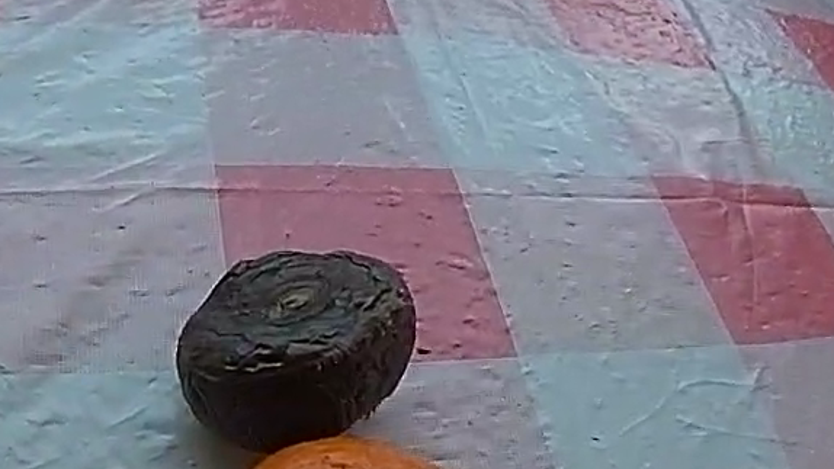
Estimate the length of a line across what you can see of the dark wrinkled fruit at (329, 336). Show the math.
Physical size: about 4.0 cm
Opposite edges: (178, 377), (416, 313)
Size in pixels = sqrt((416 - 178)^2 + (377 - 313)^2) = 246 px
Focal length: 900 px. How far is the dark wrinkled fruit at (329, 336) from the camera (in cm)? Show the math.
Distance from the camera = focal length * physical size / size in pixels = 900 * 4.0 / 246 = 14.6 cm
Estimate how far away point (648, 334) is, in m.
0.194
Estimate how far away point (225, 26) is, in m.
0.234
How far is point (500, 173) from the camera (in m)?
0.218
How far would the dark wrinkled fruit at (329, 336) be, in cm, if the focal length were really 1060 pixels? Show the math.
Distance from the camera = focal length * physical size / size in pixels = 1060 * 4.0 / 246 = 17.2 cm
